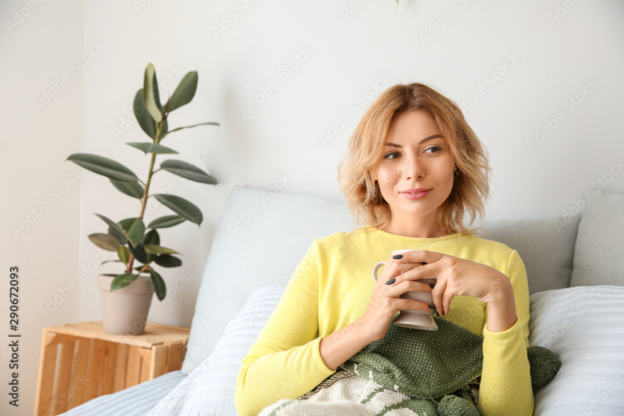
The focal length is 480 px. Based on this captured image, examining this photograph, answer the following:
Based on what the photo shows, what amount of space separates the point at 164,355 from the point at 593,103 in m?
1.62

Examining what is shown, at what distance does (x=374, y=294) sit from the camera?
92 cm

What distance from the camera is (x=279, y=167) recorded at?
190 centimetres

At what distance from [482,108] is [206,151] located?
1129 millimetres

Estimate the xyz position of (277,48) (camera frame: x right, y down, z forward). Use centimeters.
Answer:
(-14, -64, 192)

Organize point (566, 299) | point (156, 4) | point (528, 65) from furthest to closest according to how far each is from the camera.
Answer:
point (156, 4) > point (528, 65) > point (566, 299)

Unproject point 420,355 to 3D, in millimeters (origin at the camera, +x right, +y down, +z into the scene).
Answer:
(214, 291, 949)

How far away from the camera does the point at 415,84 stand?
1.19 meters

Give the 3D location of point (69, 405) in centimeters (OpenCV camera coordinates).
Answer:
(-105, 85, 207)

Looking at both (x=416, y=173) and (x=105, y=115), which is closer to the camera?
(x=416, y=173)

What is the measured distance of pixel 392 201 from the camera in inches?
45.6

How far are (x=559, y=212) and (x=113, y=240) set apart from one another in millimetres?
1565

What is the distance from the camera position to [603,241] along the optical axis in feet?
3.94

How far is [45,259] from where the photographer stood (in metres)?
2.16

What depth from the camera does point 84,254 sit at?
234 centimetres

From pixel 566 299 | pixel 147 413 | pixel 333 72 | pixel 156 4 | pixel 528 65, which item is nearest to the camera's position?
pixel 566 299

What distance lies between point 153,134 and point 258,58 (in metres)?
0.53

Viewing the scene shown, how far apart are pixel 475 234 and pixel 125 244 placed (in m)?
1.36

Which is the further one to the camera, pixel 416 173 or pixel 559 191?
pixel 559 191

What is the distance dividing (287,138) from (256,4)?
1.91 feet

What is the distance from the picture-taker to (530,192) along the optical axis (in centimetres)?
150

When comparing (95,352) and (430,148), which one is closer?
(430,148)

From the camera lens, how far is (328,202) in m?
1.64
